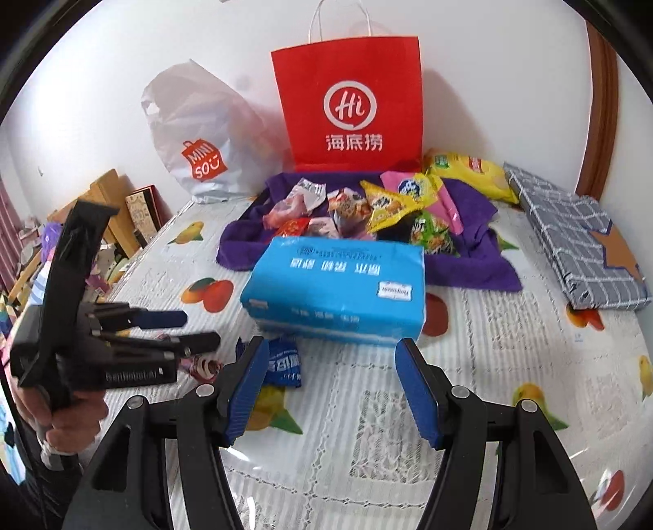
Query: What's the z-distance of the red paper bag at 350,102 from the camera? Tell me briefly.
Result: About 0.316 metres.
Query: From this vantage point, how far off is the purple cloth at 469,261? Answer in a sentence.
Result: I'd estimate 0.231 metres.
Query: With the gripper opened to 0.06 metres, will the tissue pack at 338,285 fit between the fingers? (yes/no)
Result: no
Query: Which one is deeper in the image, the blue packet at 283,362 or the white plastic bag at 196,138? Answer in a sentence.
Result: The more distant is the white plastic bag.
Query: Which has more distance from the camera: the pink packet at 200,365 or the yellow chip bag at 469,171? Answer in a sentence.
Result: It would be the yellow chip bag.
